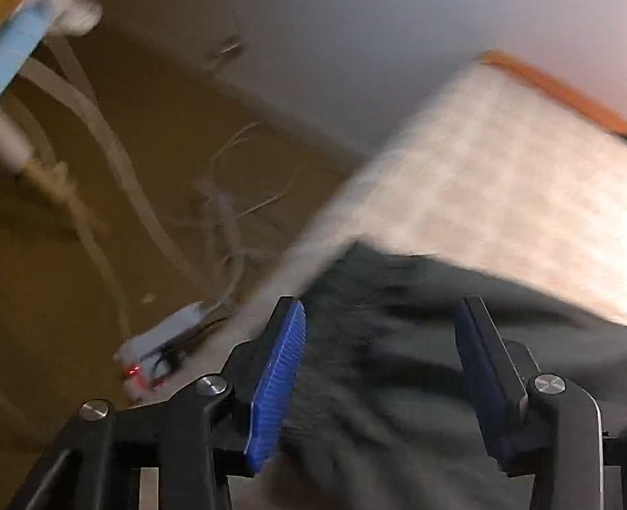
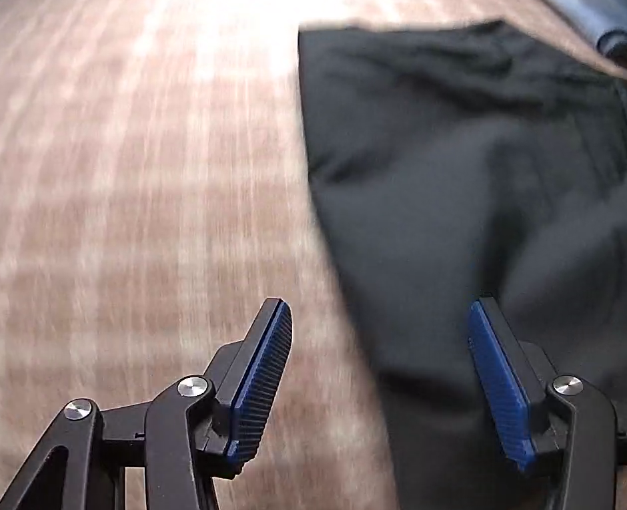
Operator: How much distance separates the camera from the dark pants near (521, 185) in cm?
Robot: About 18.5 cm.
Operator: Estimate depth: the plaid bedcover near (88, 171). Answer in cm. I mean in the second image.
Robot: About 19.3 cm.
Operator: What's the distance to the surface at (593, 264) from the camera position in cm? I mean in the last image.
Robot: About 16.0 cm.
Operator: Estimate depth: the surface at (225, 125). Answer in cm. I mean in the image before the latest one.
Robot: About 80.4 cm.
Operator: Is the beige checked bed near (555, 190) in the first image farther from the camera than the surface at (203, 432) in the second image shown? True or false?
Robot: True.
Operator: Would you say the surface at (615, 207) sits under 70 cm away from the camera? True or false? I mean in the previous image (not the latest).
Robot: True.
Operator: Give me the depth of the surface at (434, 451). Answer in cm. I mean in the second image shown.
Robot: About 13.1 cm.
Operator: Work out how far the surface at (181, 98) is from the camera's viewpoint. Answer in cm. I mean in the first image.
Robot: About 83.1 cm.
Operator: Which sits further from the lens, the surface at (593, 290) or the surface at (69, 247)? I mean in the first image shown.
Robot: The surface at (69, 247).
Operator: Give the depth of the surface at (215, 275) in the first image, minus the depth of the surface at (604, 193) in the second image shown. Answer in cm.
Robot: 43.2 cm.
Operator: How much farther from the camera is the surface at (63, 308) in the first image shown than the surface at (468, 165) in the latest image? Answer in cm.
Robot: 35.9 cm.
